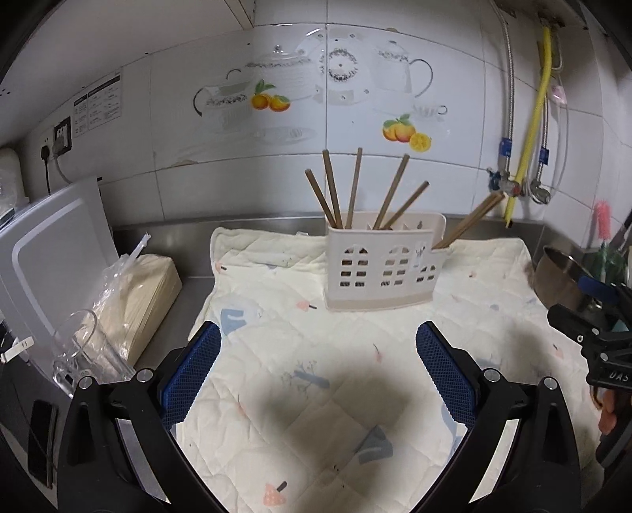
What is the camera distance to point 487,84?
0.320 metres

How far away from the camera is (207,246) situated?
0.433 meters

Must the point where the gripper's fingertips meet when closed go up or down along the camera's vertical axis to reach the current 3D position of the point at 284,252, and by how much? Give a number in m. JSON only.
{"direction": "up", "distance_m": 0.040}

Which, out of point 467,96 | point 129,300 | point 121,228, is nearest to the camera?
point 129,300

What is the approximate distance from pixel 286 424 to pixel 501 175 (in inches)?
23.19

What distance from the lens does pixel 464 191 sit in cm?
44.5

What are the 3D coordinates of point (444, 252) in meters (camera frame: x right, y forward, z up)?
(0.198, 0.349, 0.004)

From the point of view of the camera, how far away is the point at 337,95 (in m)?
0.346

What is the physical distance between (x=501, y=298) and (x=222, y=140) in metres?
0.613

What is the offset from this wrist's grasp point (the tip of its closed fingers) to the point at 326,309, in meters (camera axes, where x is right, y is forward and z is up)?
(0.012, 0.252, -0.053)

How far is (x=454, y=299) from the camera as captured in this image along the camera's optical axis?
0.398 m

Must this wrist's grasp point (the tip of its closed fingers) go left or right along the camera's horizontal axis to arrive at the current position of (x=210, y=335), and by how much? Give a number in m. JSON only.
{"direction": "left", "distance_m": 0.048}

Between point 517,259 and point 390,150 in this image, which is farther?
point 517,259

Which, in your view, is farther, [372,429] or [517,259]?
[517,259]

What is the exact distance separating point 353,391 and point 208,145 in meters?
0.444

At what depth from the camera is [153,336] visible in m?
0.318

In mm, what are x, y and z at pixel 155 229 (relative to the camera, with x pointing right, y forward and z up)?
(-331, 411, 52)

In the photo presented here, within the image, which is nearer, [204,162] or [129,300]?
[129,300]

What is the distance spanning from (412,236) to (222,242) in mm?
312

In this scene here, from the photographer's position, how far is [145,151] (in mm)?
354

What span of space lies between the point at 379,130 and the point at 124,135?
0.500 metres

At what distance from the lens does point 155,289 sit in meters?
0.342

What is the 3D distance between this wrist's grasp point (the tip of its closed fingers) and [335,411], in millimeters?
176

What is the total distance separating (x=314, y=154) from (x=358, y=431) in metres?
0.414

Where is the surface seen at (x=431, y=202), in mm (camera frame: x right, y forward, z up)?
(231, 455, 108)

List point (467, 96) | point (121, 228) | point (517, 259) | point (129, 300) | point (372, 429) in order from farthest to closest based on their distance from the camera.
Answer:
point (517, 259), point (121, 228), point (467, 96), point (129, 300), point (372, 429)

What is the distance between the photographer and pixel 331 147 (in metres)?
0.393
